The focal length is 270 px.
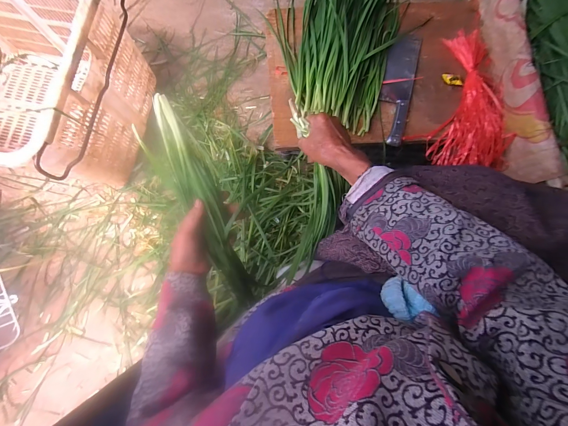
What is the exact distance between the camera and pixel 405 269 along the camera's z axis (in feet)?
1.03

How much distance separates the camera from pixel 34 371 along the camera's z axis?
2.679ft

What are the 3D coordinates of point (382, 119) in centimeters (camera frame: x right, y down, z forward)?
(22.5, -21.3, 60.9)

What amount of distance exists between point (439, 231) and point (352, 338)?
16.1 centimetres

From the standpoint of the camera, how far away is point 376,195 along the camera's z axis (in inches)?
13.96

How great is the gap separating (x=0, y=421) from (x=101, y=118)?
37.52 inches

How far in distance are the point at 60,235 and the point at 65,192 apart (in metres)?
0.15

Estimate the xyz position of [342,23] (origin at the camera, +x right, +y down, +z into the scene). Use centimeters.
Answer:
(12.7, -41.0, 57.4)

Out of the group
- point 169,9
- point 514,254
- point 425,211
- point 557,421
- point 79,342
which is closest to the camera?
point 557,421

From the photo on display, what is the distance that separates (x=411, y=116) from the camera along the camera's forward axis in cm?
61.0

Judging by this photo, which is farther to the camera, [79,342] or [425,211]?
[79,342]

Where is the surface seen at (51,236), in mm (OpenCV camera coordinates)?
(-765, 76, 875)

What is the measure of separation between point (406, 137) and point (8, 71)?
1.36 meters

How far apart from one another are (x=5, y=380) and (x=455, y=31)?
5.158 ft

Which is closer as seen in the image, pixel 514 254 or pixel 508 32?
pixel 514 254

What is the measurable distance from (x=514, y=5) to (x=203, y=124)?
2.736 feet

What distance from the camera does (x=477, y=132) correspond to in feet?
1.95

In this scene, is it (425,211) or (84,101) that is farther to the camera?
(84,101)

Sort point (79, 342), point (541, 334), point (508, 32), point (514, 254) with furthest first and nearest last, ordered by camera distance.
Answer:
point (79, 342)
point (508, 32)
point (514, 254)
point (541, 334)

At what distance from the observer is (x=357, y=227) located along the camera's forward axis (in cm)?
37.5

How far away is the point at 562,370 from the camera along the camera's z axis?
0.19m

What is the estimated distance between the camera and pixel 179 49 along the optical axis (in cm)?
99.8

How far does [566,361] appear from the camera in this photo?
197 millimetres
